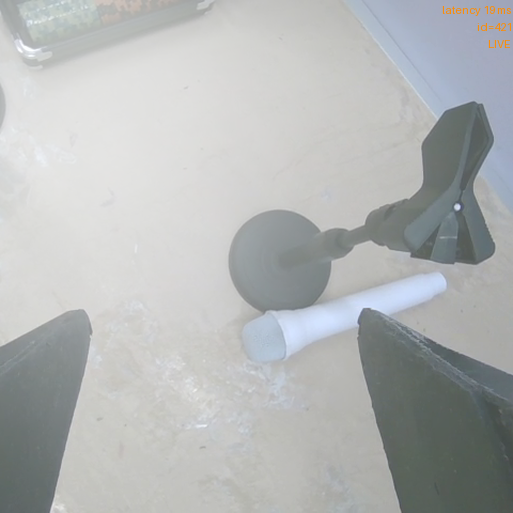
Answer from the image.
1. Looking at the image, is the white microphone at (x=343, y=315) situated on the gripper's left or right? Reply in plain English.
With respect to the fingers, the white microphone at (x=343, y=315) is located on the right.
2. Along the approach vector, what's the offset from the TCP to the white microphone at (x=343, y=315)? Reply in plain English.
The approach depth from the fingertips to the white microphone at (x=343, y=315) is about 19.6 cm.
